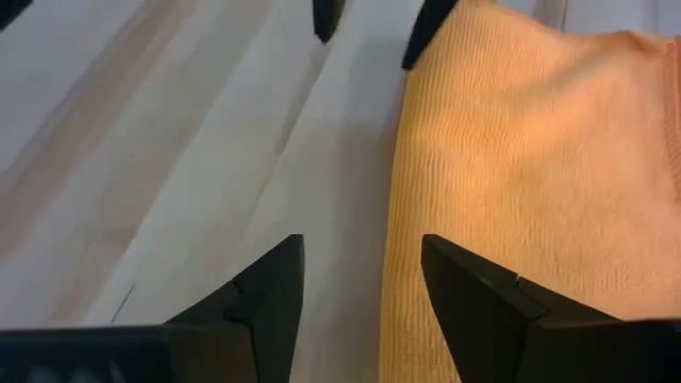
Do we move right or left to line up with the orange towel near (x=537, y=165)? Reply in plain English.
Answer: The answer is right.
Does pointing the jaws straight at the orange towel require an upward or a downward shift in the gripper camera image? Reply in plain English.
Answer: Direction: up.
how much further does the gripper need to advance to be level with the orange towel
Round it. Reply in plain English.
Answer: 6 cm in the pointing direction.
